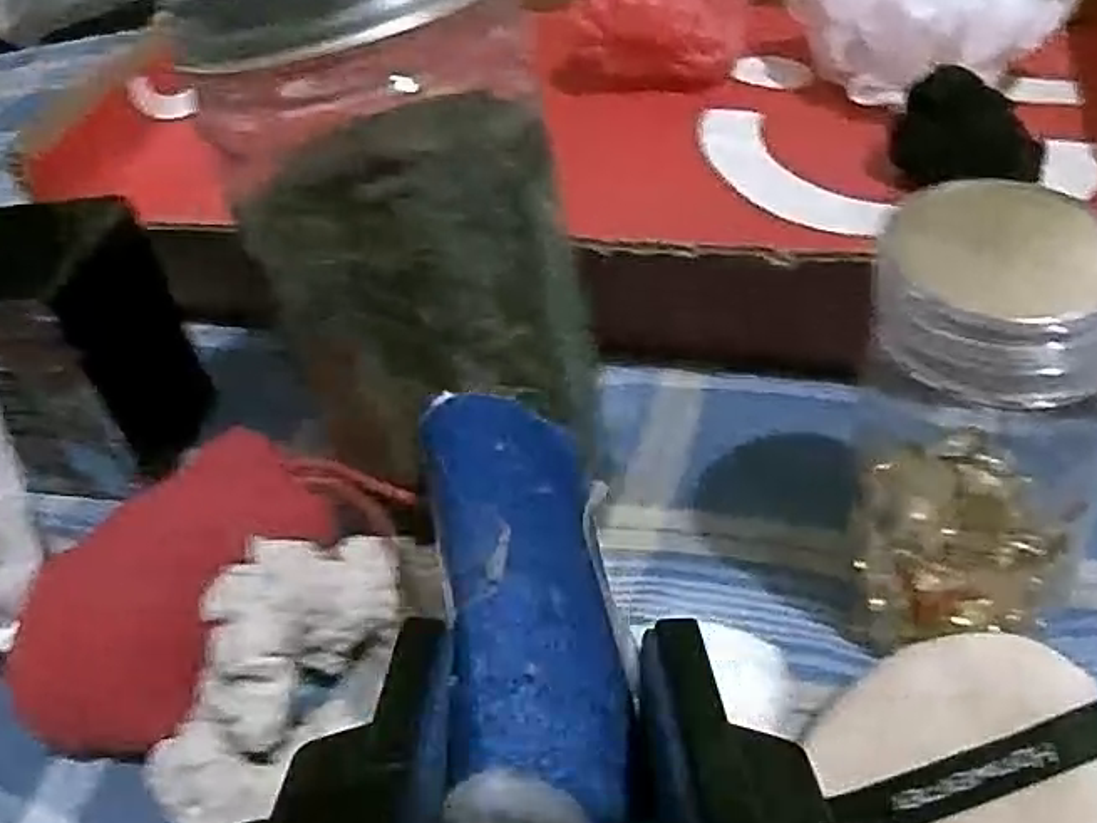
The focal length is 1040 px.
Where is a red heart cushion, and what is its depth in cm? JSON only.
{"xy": [108, 654], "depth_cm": 17.5}
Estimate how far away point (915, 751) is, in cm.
14.6
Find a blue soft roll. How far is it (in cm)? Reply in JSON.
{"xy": [545, 699], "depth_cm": 10.6}
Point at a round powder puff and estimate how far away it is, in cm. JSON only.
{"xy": [953, 693], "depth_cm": 15.1}
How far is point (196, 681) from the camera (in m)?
0.175
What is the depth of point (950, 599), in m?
0.158
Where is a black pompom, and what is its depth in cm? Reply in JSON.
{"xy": [953, 133], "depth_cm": 27.7}
